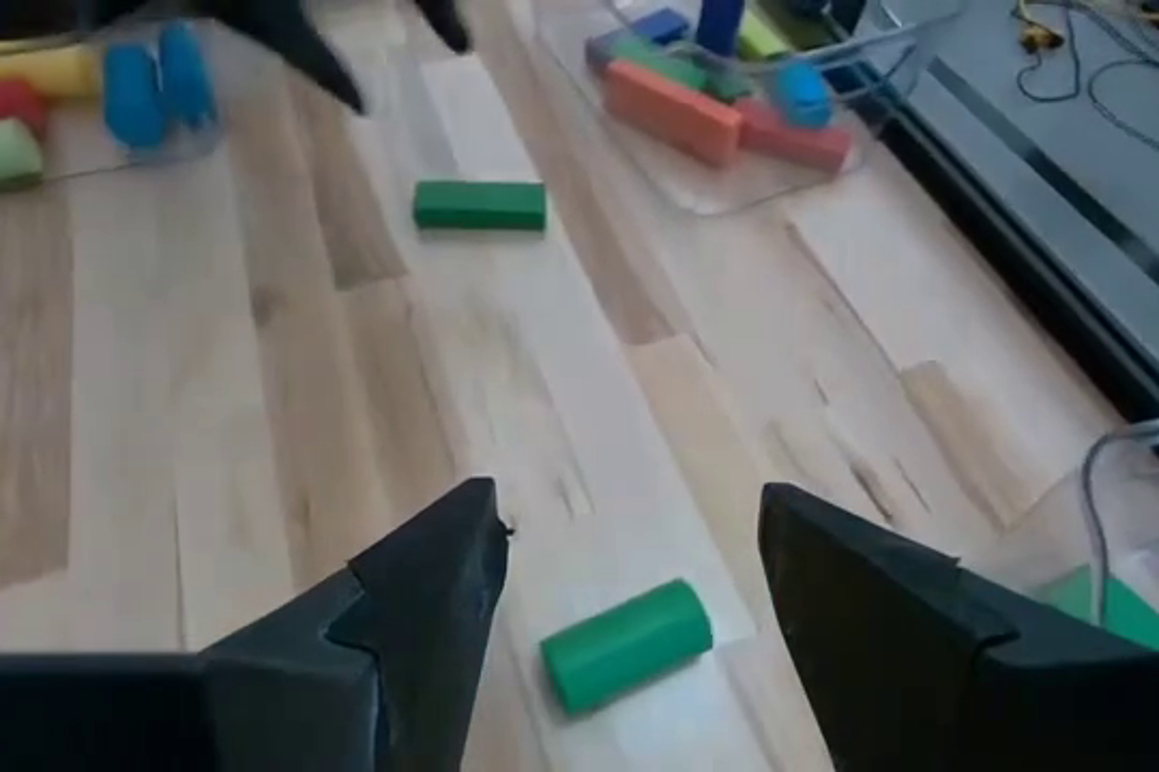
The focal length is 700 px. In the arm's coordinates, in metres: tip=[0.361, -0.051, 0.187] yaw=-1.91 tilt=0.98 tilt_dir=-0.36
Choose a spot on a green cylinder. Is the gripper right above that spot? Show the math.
Green cylinder: at (623, 640)
Spot straight below the gripper: (584, 726)
Offset right in the picture ≈ 0.013 m
Offset up in the picture ≈ 0.025 m
Picture right, in the arm's axes = (cos(yaw), sin(yaw)) = (cos(-1.91), sin(-1.91)) = (-0.333, -0.943)
Picture up, in the arm's axes = (-sin(yaw), cos(yaw)) = (0.943, -0.333)
Move = offset right · picture right + offset up · picture up = 0.013 · (-0.333, -0.943) + 0.025 · (0.943, -0.333) = (0.019, -0.021) m
Goal = tip + move = (0.361, -0.051) + (0.019, -0.021) = (0.380, -0.072) m
Distance to move = √(0.019² + (-0.021)²) = 0.028 m
Lined up (within 0.02 m)? 0.028 ≥ 0.02, so no
